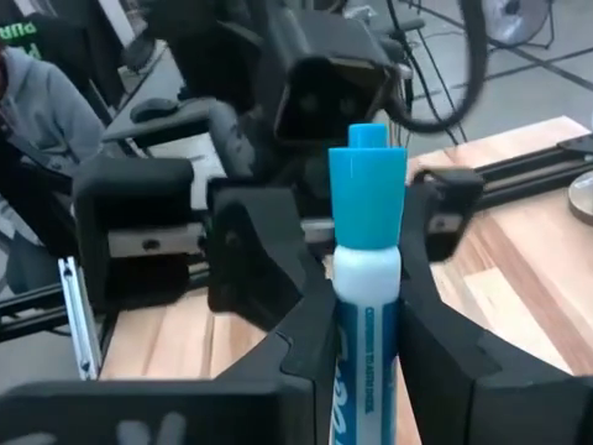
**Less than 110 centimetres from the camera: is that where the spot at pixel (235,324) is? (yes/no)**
yes

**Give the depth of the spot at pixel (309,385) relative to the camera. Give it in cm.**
about 5.6 centimetres

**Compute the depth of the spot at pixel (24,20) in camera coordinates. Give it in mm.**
about 1338 millimetres

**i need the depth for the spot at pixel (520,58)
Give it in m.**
about 2.874 metres

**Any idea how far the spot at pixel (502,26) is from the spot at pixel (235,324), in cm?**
about 346.7 centimetres

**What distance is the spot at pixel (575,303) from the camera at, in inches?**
about 15.6 inches

